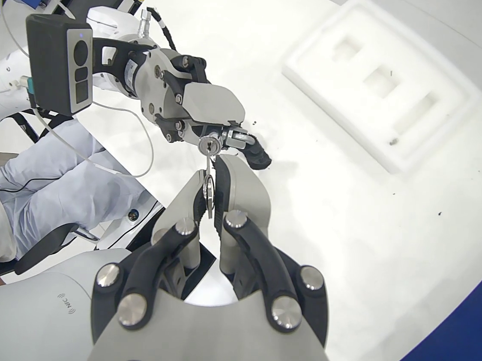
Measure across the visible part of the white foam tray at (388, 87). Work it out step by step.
Real size ≈ 22.0 cm
Edge pixels: (340, 125), (421, 38)
Apparent size = √((421 − 340)² + (125 − 38)²) = 119 px
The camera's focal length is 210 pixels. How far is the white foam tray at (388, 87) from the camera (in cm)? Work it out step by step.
Distance from the camera = focal length × real size ÷ apparent size = 210 × 22.0 ÷ 119 = 38.8 cm
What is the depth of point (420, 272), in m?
0.362
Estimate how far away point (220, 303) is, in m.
0.737
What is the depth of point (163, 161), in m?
0.518
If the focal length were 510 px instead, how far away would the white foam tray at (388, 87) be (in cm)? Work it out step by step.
Distance from the camera = focal length × real size ÷ apparent size = 510 × 22.0 ÷ 119 = 94.3 cm
